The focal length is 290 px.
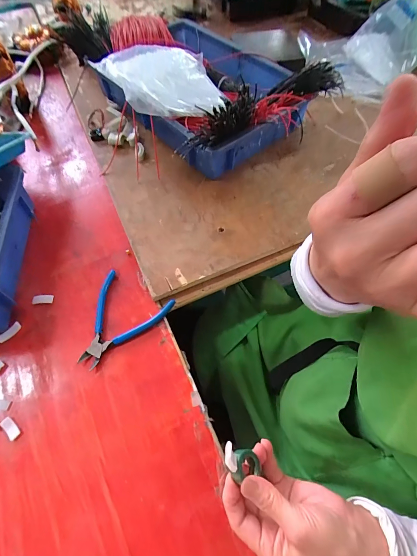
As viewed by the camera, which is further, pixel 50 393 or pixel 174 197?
pixel 174 197

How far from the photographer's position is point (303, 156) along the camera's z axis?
586mm

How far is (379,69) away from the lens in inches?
27.60

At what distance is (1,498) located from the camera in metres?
0.342

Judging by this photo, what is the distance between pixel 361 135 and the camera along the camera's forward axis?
2.069 feet

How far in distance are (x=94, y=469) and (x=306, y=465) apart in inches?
11.09

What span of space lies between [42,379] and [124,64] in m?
0.540

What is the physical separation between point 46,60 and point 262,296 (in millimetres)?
814

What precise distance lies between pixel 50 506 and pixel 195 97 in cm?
64.7

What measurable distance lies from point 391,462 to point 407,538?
10.1cm

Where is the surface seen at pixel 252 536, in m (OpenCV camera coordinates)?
(0.040, 0.236, 0.270)

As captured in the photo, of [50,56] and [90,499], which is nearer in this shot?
[90,499]

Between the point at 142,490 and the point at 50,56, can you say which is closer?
the point at 142,490

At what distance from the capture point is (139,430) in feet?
1.225

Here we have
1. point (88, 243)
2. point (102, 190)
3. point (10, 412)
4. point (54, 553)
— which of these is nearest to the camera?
point (54, 553)

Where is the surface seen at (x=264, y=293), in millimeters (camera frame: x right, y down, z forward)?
(113, 32, 592)

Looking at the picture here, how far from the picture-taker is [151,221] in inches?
20.48

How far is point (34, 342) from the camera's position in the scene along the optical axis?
17.15 inches

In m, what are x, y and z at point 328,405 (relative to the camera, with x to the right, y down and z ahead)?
(0.162, 0.171, 0.396)

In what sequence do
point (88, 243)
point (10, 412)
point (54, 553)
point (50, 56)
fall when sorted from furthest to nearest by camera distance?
point (50, 56) > point (88, 243) > point (10, 412) > point (54, 553)

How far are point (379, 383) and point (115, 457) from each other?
32.1cm

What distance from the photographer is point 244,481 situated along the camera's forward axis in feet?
0.907

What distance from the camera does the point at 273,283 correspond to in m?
0.605
